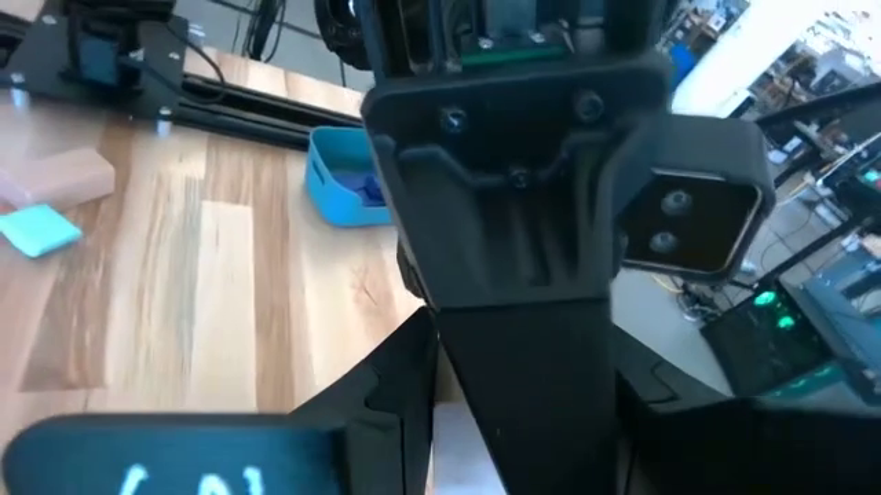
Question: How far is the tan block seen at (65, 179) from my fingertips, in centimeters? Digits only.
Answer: 38.8

